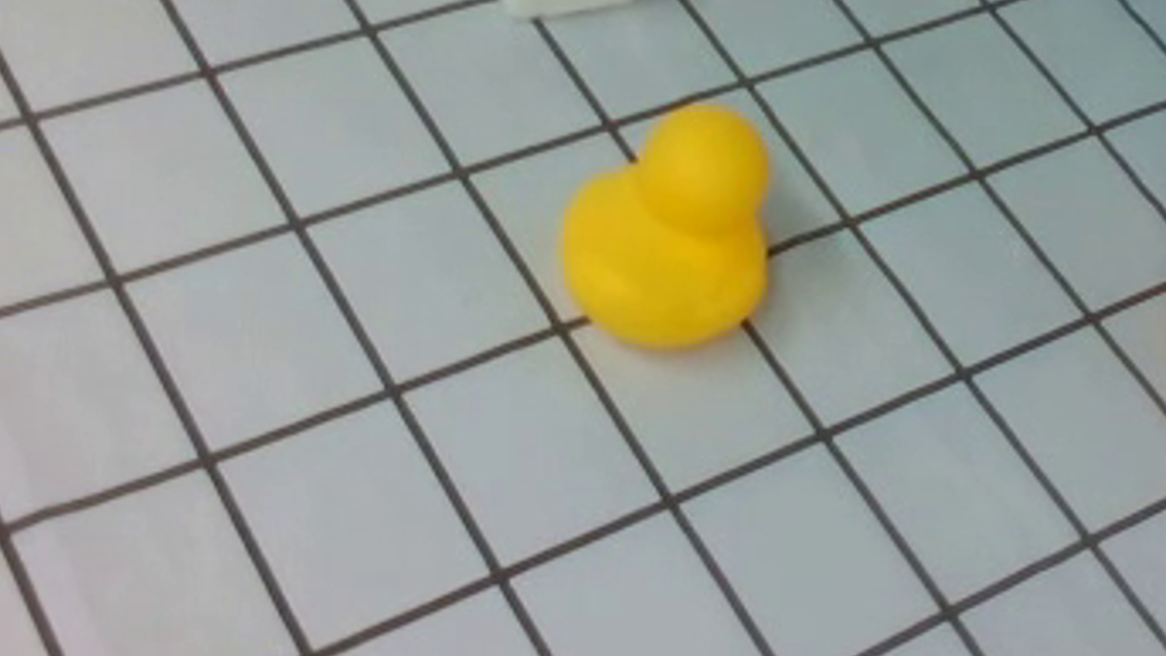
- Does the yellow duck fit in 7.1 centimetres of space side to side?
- yes
